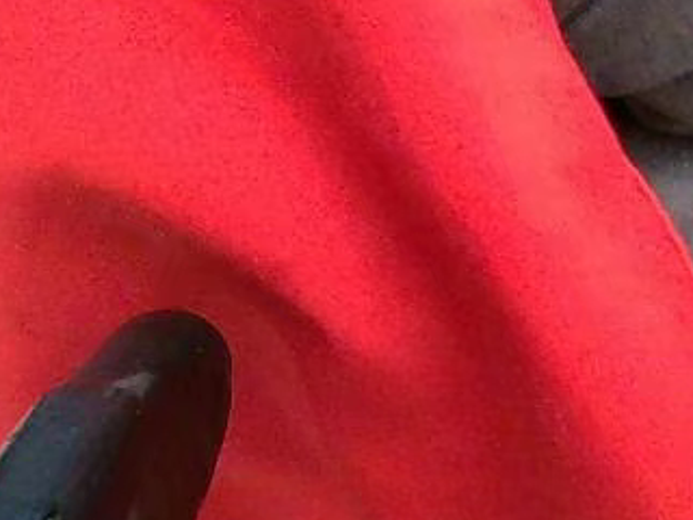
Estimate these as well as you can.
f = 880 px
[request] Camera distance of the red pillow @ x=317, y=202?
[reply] ~3.9 in
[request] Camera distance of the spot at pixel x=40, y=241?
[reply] ~4.9 in
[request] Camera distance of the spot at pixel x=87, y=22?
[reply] ~4.4 in
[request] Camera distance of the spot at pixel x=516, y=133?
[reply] ~3.3 in
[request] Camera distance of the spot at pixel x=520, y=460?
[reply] ~3.4 in
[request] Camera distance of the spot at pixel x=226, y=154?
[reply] ~4.1 in
